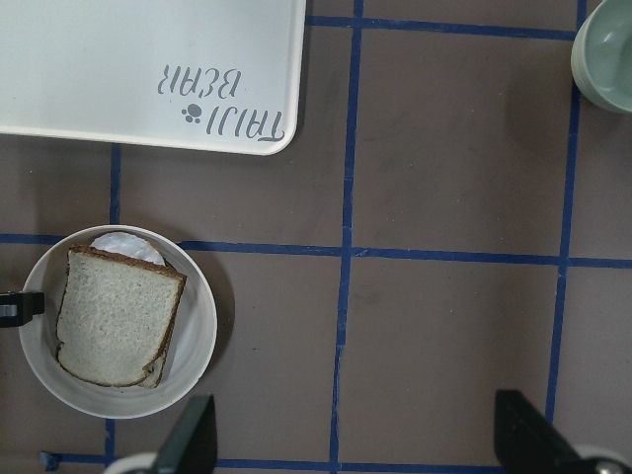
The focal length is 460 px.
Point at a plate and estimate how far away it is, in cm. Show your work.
Pixel: (192, 346)
Edge pixels: (109, 418), (128, 226)
Size in the image = √((128 − 109)² + (418 − 226)²) = 193 px
Physical size ≈ 20.1 cm
Depth = focal length × physical size ÷ size in the image = 460 × 20.1 ÷ 193 = 47.9 cm
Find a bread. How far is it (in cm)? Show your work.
Pixel: (119, 303)
Edge pixels: (61, 307), (170, 334)
Size in the image = √((170 − 61)² + (334 − 307)²) = 112 px
Physical size ≈ 10.5 cm
Depth = focal length × physical size ÷ size in the image = 460 × 10.5 ÷ 112 = 43.1 cm
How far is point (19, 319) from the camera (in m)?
0.370
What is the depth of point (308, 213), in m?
0.487
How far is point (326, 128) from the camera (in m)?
0.481
